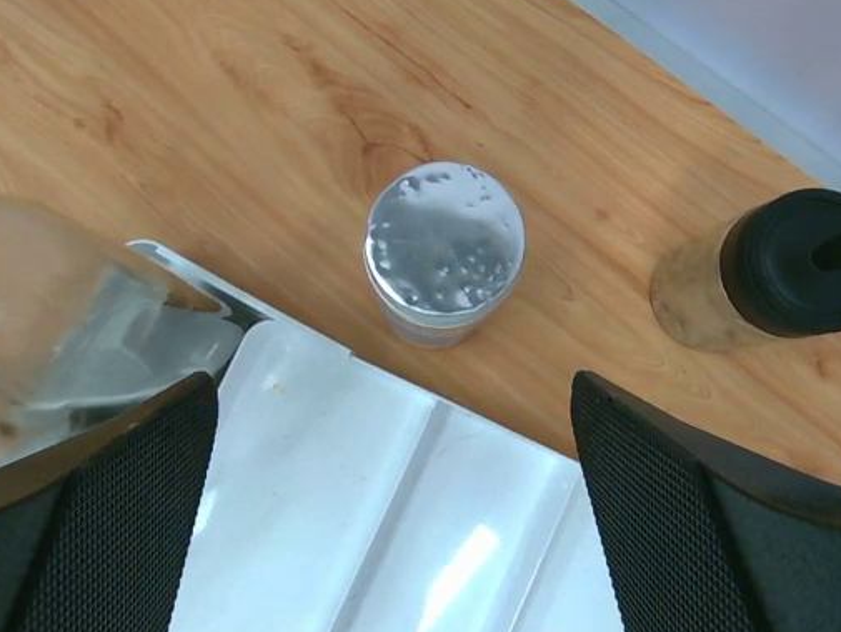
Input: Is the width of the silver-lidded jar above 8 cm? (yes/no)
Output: No.
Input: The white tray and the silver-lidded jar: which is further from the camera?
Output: The white tray.
